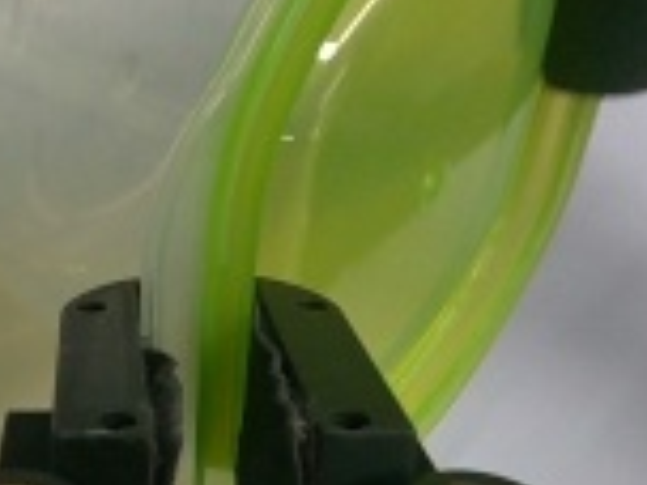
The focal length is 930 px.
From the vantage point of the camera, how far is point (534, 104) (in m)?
0.150

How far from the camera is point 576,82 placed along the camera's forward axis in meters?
0.140

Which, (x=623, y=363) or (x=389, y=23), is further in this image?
(x=623, y=363)

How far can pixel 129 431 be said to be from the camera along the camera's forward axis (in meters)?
0.075

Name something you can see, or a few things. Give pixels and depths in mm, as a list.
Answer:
- tub [397,121]: 136 mm

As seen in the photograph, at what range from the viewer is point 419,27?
13.2 cm

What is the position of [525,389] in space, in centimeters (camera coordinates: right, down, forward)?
(4.6, 3.5, 23.1)

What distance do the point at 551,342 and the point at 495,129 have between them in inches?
4.37

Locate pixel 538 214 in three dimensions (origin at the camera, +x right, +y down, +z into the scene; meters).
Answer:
(0.032, -0.004, 0.154)

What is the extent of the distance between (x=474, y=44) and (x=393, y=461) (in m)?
0.074

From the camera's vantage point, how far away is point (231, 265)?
99 mm

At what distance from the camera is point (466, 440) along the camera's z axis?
211 millimetres

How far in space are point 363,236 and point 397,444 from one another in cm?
6.4

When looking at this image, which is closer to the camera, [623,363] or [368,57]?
[368,57]

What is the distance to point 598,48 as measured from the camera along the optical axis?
13.4 cm

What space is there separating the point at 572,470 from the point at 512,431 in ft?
0.055

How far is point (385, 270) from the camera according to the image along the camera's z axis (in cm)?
14.4

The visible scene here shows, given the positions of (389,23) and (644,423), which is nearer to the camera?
(389,23)
